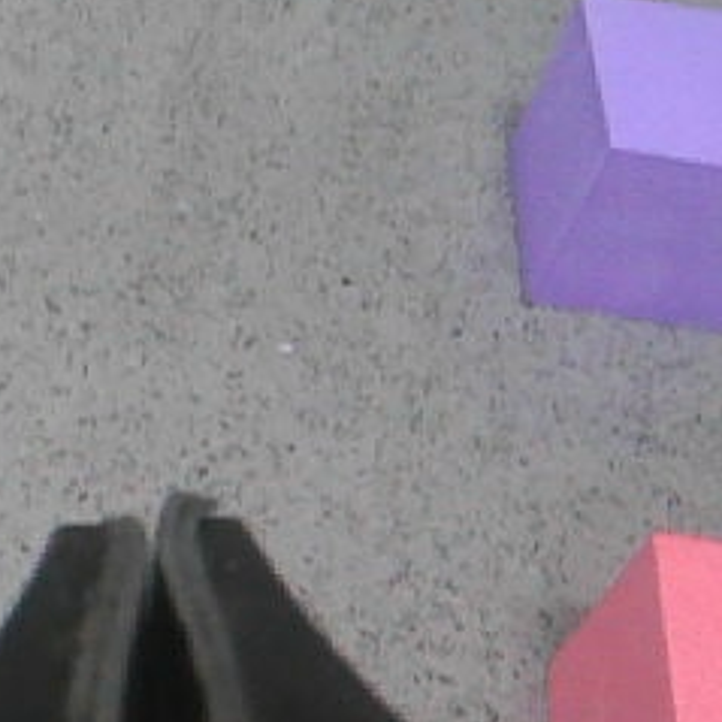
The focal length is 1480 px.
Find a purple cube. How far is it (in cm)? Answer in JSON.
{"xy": [684, 173], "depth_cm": 35.7}
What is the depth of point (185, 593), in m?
0.10
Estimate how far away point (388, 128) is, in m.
0.44
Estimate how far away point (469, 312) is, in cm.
39.2
